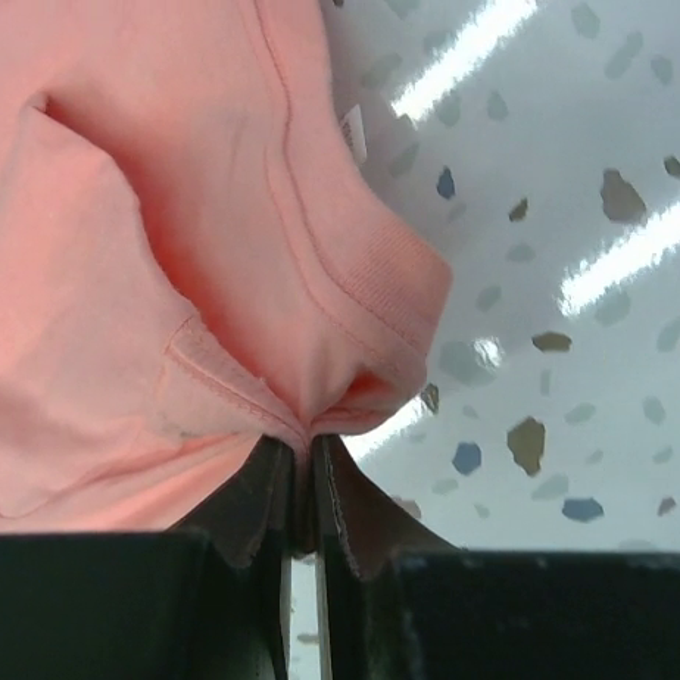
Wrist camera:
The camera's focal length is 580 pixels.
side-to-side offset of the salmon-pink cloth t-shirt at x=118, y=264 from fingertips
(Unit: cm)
Left 7 cm.
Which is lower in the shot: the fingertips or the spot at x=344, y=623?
The spot at x=344, y=623.
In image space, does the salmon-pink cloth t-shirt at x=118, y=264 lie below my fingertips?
No.
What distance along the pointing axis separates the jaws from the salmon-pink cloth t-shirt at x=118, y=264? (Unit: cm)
Approximately 9 cm.
